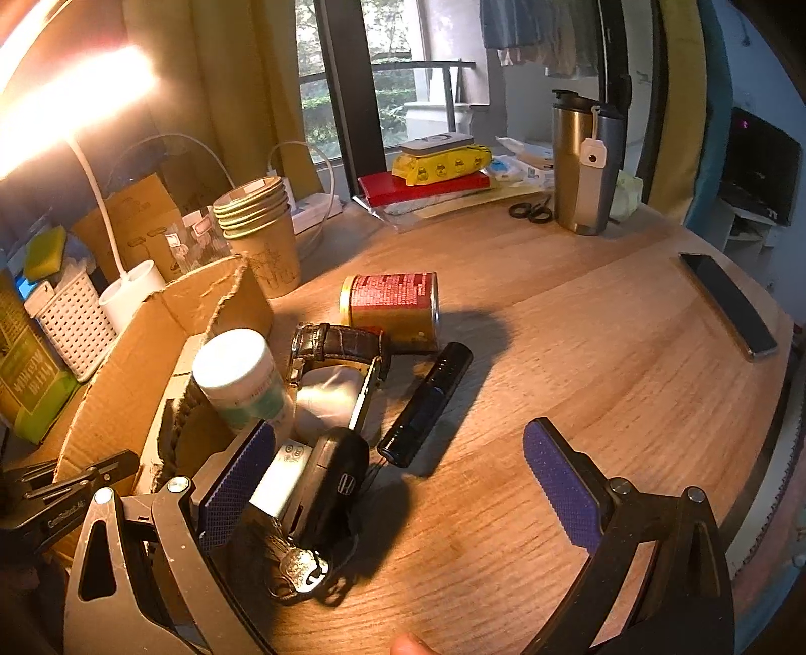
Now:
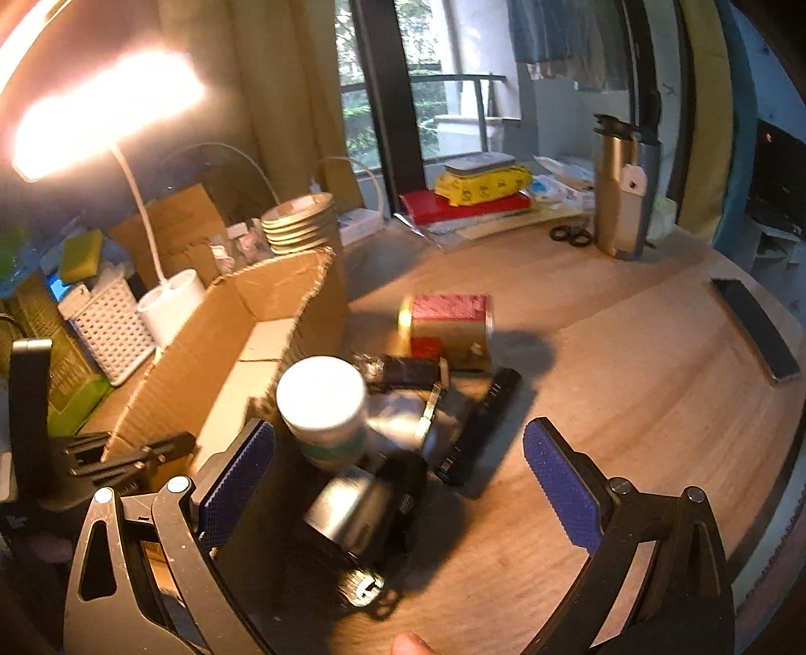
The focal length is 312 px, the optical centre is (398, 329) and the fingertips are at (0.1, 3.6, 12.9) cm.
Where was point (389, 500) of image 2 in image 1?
[326, 481]
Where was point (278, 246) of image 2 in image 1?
[229, 231]
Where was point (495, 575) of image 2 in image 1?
[448, 561]
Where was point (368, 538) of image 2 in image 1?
[304, 521]
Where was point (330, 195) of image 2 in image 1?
[281, 178]
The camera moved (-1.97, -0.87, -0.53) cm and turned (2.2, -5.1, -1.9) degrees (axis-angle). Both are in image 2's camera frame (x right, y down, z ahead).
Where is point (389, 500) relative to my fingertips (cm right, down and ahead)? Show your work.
In image 1: (326, 481)
Lens distortion: too large to triangulate
Estimated depth ≈ 13.3 cm
Right of the camera ≈ -0.4 cm
Down from the camera ≈ 8.2 cm
Offset = (right, down, depth) - fingertips = (-0.4, 8.2, 13.3) - (0.1, 3.6, 12.9) = (-0.5, 4.6, 0.4) cm
Would the fingertips close on that exact spot? no
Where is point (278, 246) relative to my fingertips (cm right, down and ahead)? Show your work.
In image 1: (229, 231)
Lens distortion: too large to triangulate
Estimated depth ≈ 26.8 cm
Right of the camera ≈ -11.2 cm
Down from the camera ≈ -7.7 cm
Offset = (right, down, depth) - fingertips = (-11.2, -7.7, 26.8) - (0.1, 3.6, 12.9) = (-11.3, -11.3, 13.9) cm
Would the fingertips close on that exact spot? no
